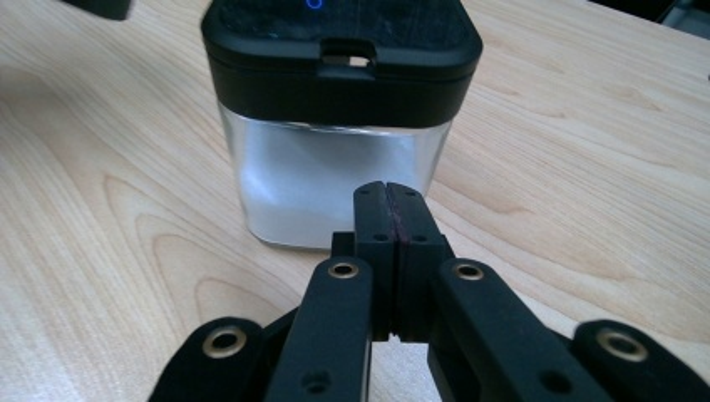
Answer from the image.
**Question:** Which is the closer of the two, pixel (62, 37) or pixel (501, 228)?
(1) pixel (62, 37)
(2) pixel (501, 228)
**Answer:** 2

**Question:** Which is further off, pixel (293, 191) or pixel (521, 52)?
(1) pixel (521, 52)
(2) pixel (293, 191)
**Answer:** 1

**Question:** Tell me if pixel (498, 297) is beyond 0.09 m from the camera.
(1) Yes
(2) No
**Answer:** 2

**Question:** How far off is pixel (399, 138) from whoever took this picture?
(1) 0.060 m
(2) 0.106 m
**Answer:** 2

**Question:** How much distance separates the camera from pixel (392, 69)?
(1) 0.048 m
(2) 0.087 m
**Answer:** 2

